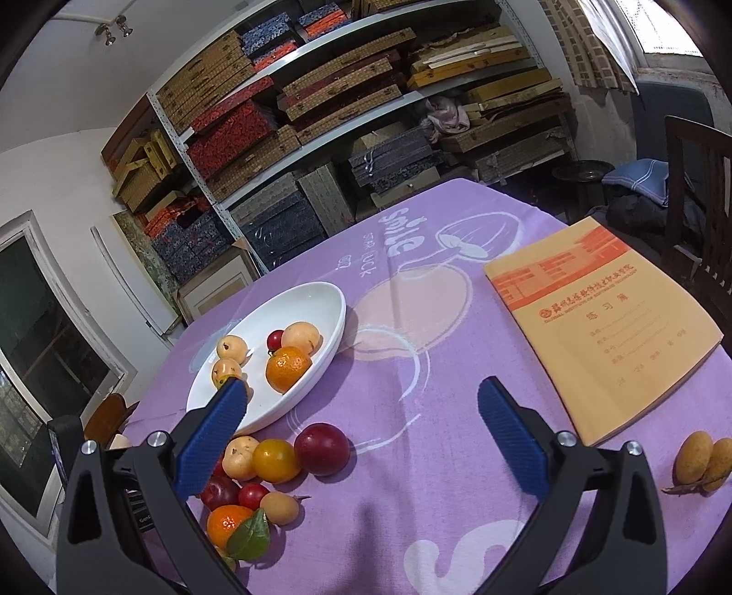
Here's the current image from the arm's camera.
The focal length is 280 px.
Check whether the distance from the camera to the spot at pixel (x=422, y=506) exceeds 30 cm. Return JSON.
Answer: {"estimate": false}
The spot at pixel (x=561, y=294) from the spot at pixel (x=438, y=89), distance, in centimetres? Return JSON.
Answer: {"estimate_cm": 128.0}
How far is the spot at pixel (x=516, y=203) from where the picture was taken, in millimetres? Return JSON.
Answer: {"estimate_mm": 377}
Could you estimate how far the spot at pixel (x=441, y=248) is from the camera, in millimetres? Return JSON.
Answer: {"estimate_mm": 380}
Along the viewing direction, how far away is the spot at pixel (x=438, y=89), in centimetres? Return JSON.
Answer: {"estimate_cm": 99.9}
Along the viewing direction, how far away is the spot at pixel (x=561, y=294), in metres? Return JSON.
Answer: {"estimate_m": 0.197}
